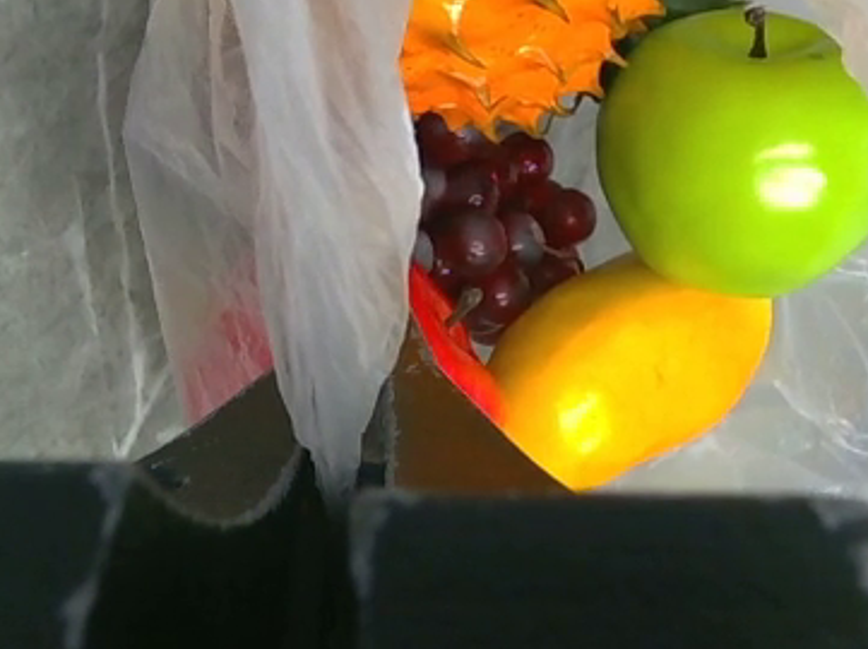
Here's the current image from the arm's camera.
Which of the gripper's sides, left or right, faces the green apple from the wrist camera's view?
[1] right
[2] left
[1]
If the wrist turned the camera toward the green apple, would it be turning left or right?
[1] left
[2] right
[2]
